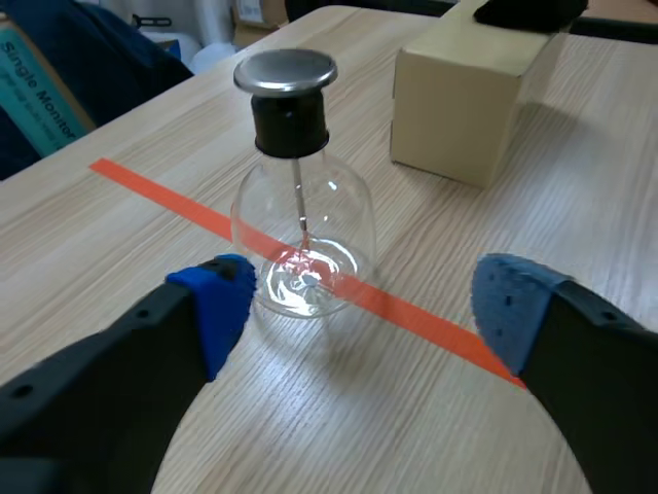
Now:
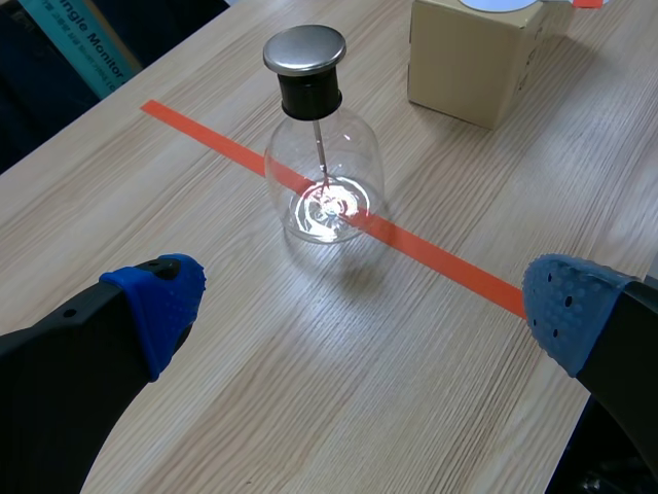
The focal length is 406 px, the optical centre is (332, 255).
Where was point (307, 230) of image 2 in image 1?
[282, 300]
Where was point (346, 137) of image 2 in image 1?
[332, 185]
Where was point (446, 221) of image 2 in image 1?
[449, 289]
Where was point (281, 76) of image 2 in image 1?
[256, 101]
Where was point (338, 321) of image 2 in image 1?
[325, 420]
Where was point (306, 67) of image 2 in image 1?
[288, 86]
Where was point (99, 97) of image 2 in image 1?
[41, 155]
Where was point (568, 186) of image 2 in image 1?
[579, 247]
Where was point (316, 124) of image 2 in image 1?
[295, 164]
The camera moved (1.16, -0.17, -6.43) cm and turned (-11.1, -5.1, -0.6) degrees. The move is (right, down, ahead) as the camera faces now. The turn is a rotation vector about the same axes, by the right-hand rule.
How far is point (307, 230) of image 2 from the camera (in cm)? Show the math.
In image 1: (282, 300)
Lens distortion: small
Without the rotation = (282, 300) rotated by (11.1, 5.1, 0.6) degrees = (319, 221)
Parallax in x = 319 - 307 = 12 px
Pixels from centre = 319 - 332 = -13 px
Depth = (focal length * move right - pixels from centre * move ahead) / parallax = (406 * 1.16 - (-13) * (-6.43)) / 12 = (470.96 - 83.59) / 12 = 387.37 / 12 = 32.3 cm
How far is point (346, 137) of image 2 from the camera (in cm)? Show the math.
In image 1: (332, 185)
Lens distortion: small
Without the rotation = (332, 185) rotated by (11.1, 5.1, 0.6) degrees = (371, 100)
Parallax in y = 100 - 137 = -37 px
Pixels from centre = 100 - 255 = -155 px
Depth = (focal length * move down - pixels from centre * move ahead) / parallax = (406 * (-0.17) - (-155) * (-6.43)) / (-37) = (-69.02 - 996.65) / (-37) = -1065.67 / (-37) = 28.8 cm
